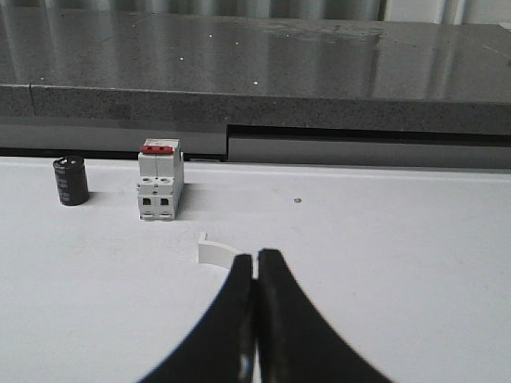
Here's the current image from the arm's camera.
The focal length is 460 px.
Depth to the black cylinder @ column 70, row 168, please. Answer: Around 0.471 meters.
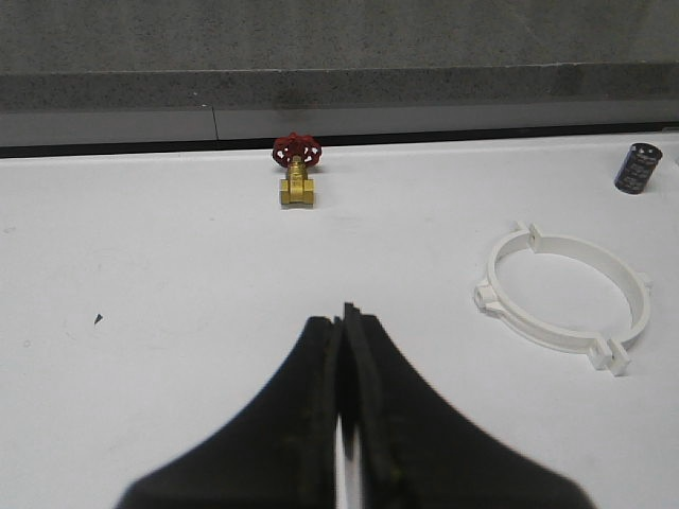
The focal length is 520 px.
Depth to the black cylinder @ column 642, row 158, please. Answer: Around 0.512 meters.
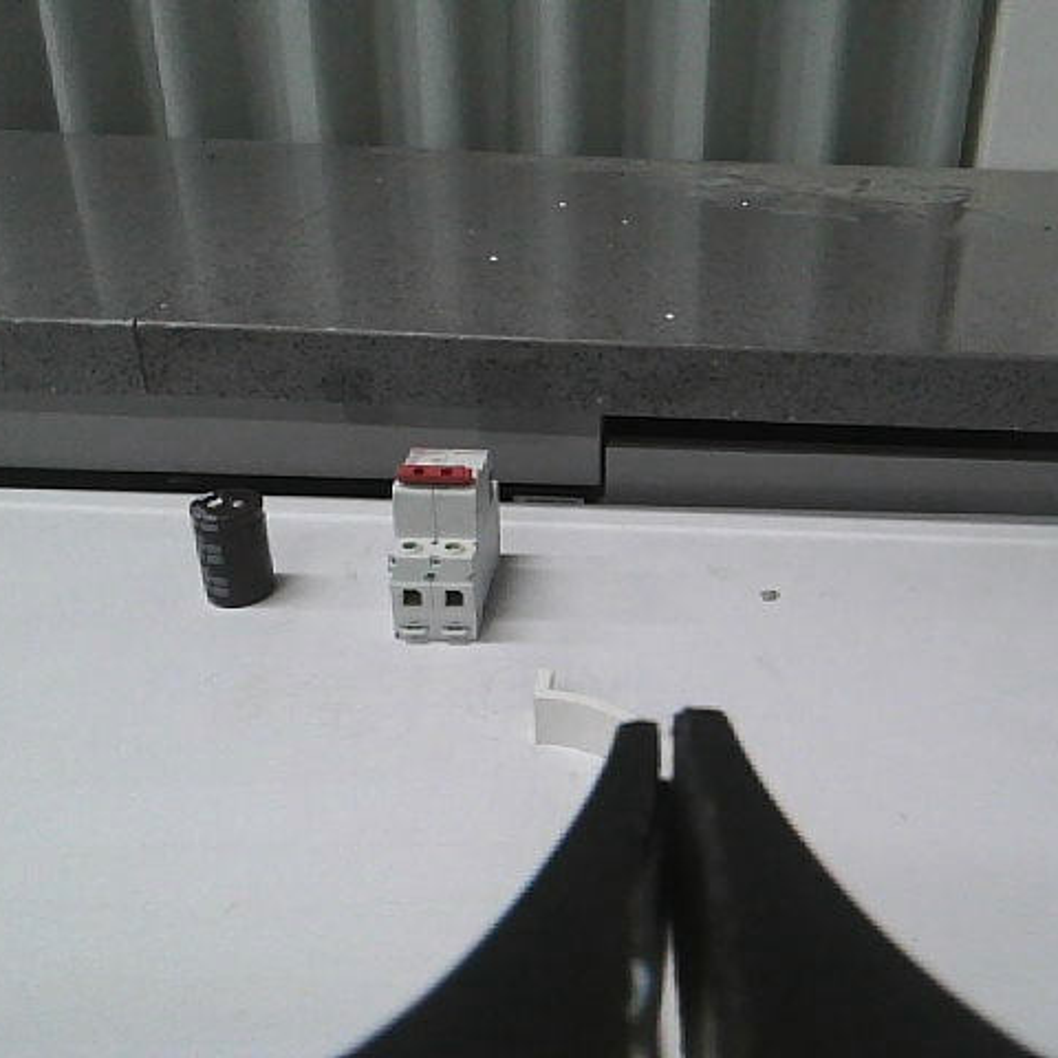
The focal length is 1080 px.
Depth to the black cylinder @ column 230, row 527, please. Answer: Around 0.472 meters.
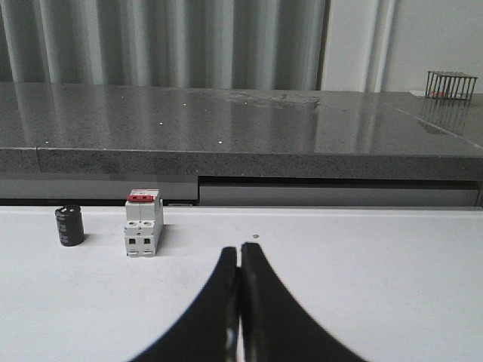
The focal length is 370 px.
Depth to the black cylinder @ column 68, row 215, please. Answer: Around 0.466 meters.
